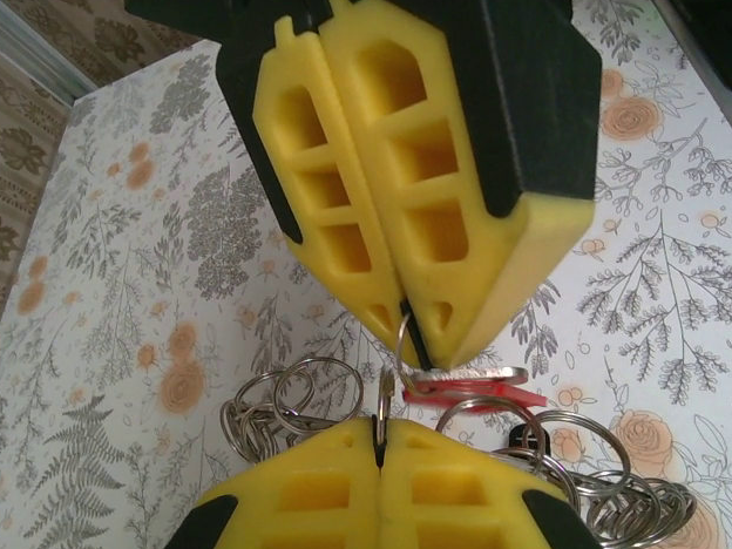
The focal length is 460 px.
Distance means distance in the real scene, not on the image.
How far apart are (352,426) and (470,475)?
25 millimetres

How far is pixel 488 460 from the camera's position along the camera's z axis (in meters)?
0.073

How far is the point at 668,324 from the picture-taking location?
25.9 cm

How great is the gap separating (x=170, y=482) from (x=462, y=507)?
0.344 metres

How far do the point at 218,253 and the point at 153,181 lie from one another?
0.163 metres

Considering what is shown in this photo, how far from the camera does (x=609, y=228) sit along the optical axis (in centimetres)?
29.6

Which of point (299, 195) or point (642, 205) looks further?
point (642, 205)

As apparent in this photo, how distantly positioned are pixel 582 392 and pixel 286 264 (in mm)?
242

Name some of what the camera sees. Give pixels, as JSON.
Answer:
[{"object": "red tag", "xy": [508, 392]}, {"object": "key", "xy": [473, 375]}, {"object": "keyring", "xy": [631, 509]}]

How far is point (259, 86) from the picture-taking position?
3.04 inches

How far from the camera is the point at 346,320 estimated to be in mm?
341

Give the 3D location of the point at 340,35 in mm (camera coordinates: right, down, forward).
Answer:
(-4, -34, 66)

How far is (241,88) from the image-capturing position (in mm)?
81

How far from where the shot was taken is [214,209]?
0.455m

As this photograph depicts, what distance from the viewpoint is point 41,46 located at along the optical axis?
0.659 meters

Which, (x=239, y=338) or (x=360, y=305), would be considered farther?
(x=239, y=338)

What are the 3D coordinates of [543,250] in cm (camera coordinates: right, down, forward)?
(2.8, -0.4, 7.2)

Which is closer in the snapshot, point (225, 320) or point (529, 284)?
point (529, 284)
